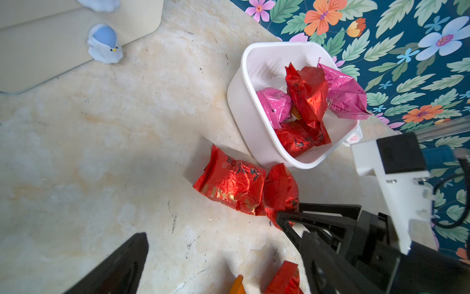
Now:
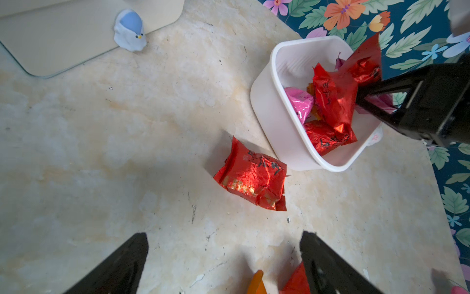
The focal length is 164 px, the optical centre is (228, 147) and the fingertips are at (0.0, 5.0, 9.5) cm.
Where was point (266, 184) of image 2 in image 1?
[246, 190]
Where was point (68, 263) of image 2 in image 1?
[42, 281]
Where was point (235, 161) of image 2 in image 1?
[214, 169]
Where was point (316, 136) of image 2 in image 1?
[291, 136]
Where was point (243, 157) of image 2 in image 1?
[222, 164]
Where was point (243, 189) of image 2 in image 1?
[222, 196]
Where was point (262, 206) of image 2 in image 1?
[242, 211]
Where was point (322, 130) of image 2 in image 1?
[297, 130]
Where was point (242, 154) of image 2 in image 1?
[221, 161]
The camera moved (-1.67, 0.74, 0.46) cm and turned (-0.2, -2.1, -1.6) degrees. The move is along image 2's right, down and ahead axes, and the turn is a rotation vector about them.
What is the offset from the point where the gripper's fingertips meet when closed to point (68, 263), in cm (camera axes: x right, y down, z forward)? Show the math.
Same point in image 1: (42, 281)
Lens distortion: small
Without the rotation = (42, 281) rotated by (0.2, 2.1, 1.6) degrees = (52, 270)
Shift in x = 52 - 68 = -16 px
Pixels from centre = 52 - 228 = -176 px
Depth = (focal length · move right - pixels from centre · move ahead) / shift = (164 · (-1.67) - (-176) · 0.46) / (-16) = (-273.88 - (-80.96)) / (-16) = -192.92 / (-16) = 12.1 cm
Right of the camera ≈ -11.9 cm
Down from the camera ≈ 8.0 cm
Offset = (right, down, depth) - fingertips = (-11.9, 8.0, 12.1) - (0.0, 5.0, 9.5) = (-11.9, 3.0, 2.6) cm
Between the fingers? no
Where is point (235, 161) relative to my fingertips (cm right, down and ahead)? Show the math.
Same point in image 1: (214, 169)
Lens distortion: small
Without the rotation = (214, 169) rotated by (0.2, 2.1, 1.6) degrees = (219, 168)
Shift in x = 219 - 235 = -16 px
Pixels from centre = 219 - 228 = -9 px
Depth = (focal length · move right - pixels from centre · move ahead) / shift = (164 · (-1.67) - (-9) · 0.46) / (-16) = (-273.88 - (-4.14)) / (-16) = -269.74 / (-16) = 16.9 cm
Right of the camera = (x - centre x) · depth / focal length = (235 - 228) · 16.9 / 164 = 0.7 cm
Down from the camera = (y - centre y) · depth / focal length = (161 - 147) · 16.9 / 164 = 1.4 cm
Offset = (right, down, depth) - fingertips = (0.7, 1.4, 16.9) - (0.0, 5.0, 9.5) = (0.7, -3.6, 7.4) cm
Between the fingers? no
